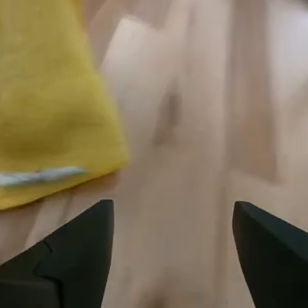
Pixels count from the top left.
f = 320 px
Q: Could you estimate how much farther the point at column 209, row 40 is from the camera than the white label at column 39, row 176? Roughly is fine.
A: around 0.13 metres
Q: Which sits in front relative to the camera, the point at column 143, row 254 or the point at column 237, row 193?
A: the point at column 143, row 254
Q: What's the spatial distance between the point at column 288, row 251 and the white label at column 39, row 176? Roughly is fine.
A: around 0.11 metres
Q: How much more distant from the viewpoint is the point at column 205, row 228 than the point at column 5, row 141? Roughly is fine.
A: around 0.04 metres
